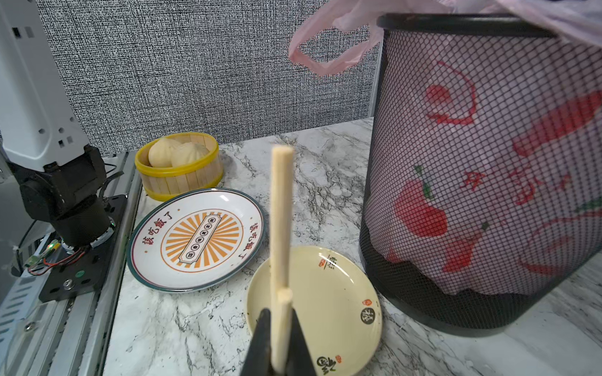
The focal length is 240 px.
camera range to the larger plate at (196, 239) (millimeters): 364
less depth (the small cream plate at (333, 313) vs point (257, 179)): small cream plate at (333, 313)
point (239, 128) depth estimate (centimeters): 70.8
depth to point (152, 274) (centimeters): 30.4
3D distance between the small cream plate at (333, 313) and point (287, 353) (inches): 9.3
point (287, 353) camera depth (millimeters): 71
